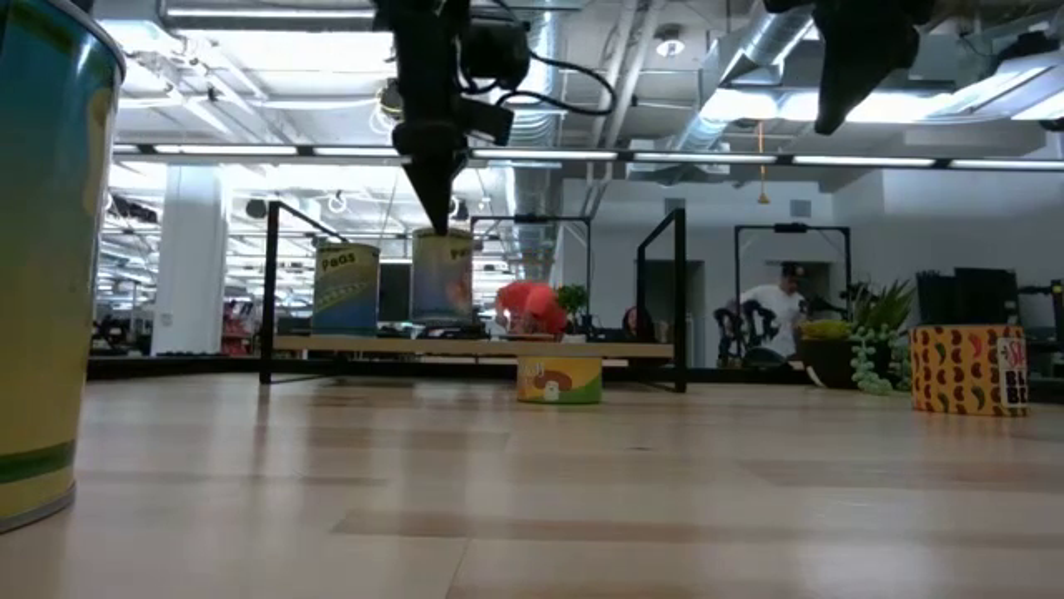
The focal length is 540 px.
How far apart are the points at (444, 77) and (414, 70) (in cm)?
2.9
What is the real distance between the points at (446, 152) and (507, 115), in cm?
7.2
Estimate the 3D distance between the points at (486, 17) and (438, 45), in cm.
7.6
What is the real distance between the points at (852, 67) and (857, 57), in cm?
0.7
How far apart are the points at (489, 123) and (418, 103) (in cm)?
7.1
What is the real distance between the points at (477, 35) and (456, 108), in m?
0.078
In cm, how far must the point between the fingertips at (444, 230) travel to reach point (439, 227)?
0.8
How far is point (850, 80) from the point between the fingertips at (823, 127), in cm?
3.4
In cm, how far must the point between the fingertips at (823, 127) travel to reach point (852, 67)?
4.1
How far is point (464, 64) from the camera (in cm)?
55.3
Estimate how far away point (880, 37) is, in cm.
34.7
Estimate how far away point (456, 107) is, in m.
0.524
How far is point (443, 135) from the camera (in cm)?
46.5
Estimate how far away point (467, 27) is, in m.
0.541
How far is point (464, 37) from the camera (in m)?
0.539
